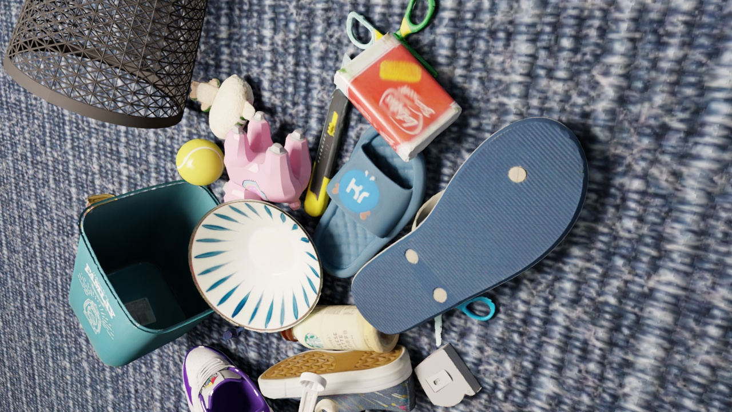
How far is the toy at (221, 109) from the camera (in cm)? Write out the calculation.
Opposite edges: (191, 83), (226, 137)
Real size across the line of sight ≈ 8.4 cm
Size in pixels = sqrt((226 - 191)^2 + (137 - 83)^2) = 64 px
Focal length ≈ 520 px
Depth = focal length * real size / size in pixels = 520 * 8.4 / 64 = 68.2 cm
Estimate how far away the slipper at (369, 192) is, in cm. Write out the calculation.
Opposite edges: (421, 154), (336, 277)
Real size across the line of sight ≈ 17.0 cm
Size in pixels = sqrt((421 - 336)^2 + (277 - 154)^2) = 150 px
Depth = focal length * real size / size in pixels = 520 * 17.0 / 150 = 58.9 cm
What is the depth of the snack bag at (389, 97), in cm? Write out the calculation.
Opposite edges: (357, 55), (433, 139)
Real size across the line of sight ≈ 11.5 cm
Size in pixels = sqrt((433 - 357)^2 + (139 - 55)^2) = 113 px
Depth = focal length * real size / size in pixels = 520 * 11.5 / 113 = 52.9 cm
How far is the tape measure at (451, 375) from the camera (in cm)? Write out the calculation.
Opposite edges: (428, 356), (461, 401)
Real size across the line of sight ≈ 6.4 cm
Size in pixels = sqrt((461 - 428)^2 + (401 - 356)^2) = 56 px
Depth = focal length * real size / size in pixels = 520 * 6.4 / 56 = 59.4 cm
